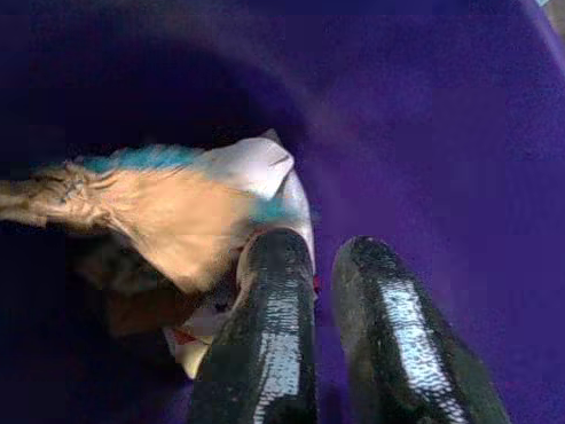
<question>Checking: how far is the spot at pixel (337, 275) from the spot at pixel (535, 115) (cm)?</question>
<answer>Estimated: 19.8cm.</answer>
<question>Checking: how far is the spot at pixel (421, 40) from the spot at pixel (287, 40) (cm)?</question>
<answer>Estimated: 8.0cm.</answer>
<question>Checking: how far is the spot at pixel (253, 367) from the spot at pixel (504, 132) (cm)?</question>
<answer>Estimated: 23.2cm.</answer>
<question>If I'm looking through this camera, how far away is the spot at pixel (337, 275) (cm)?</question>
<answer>Roughly 8.5cm from the viewpoint.</answer>
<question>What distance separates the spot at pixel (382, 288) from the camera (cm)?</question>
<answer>7.2cm or so.</answer>
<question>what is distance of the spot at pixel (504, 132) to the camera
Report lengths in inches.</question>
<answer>Close to 9.7in.</answer>
